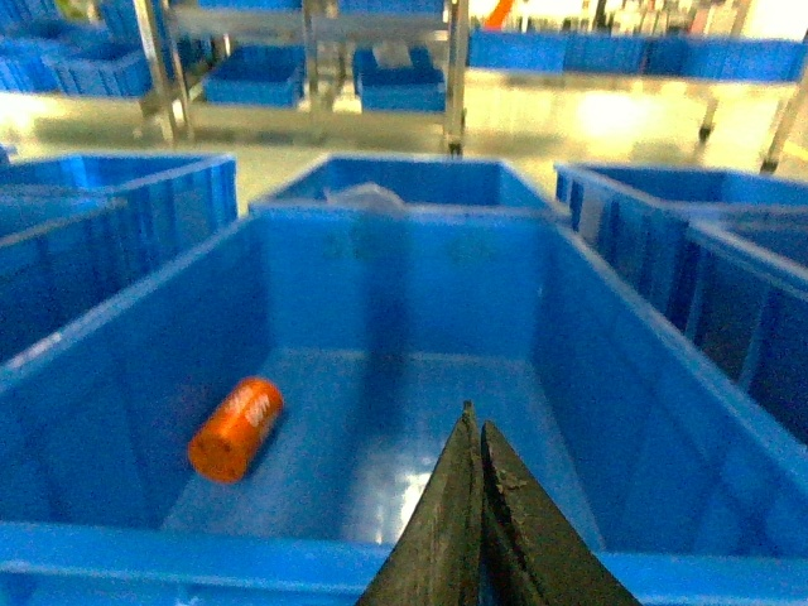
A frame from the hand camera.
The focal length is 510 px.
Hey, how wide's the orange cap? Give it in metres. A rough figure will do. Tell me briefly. Best guess: 0.05 metres.
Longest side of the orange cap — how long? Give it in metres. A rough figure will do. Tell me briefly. 0.09 metres, roughly.
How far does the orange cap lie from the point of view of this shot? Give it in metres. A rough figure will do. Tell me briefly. Estimated at 0.38 metres.
